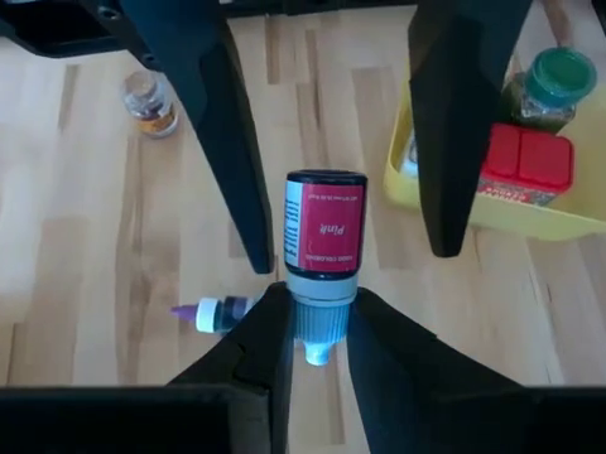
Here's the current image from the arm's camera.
Input: Would someone who claims the purple-capped bottle at (208,310) lies right of the image centre be mistaken?
Output: yes
Input: Would cropping away the left half of this picture keep the small jar at (145,101) in view?
Output: no
Input: If I exchange the positions of the purple-capped bottle at (208,310) and the pink label at (325,227), which way does the purple-capped bottle at (208,310) travel in this photo, left or right?
Output: right
Input: Starting above the pale cap at (318,317), does the gripper need to move left in the image to reach the small jar at (145,101)?
Output: yes
